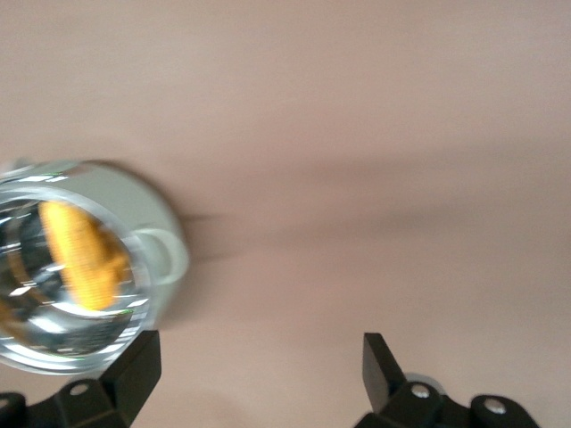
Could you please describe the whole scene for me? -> A round container with a shiny metal interior and a pale outside sits at the left on a plain, pinkish-beige surface, with a yellow item inside it. Two black gripper fingers reach in from the bottom of the view. The rest of the surface is empty apart from soft shadows, and the picture is a little blurry.
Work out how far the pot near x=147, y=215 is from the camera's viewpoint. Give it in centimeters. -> 43.8
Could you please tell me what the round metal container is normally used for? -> Cooking or holding food
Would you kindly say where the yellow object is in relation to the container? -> The yellow object is inside the round, shiny metal container.
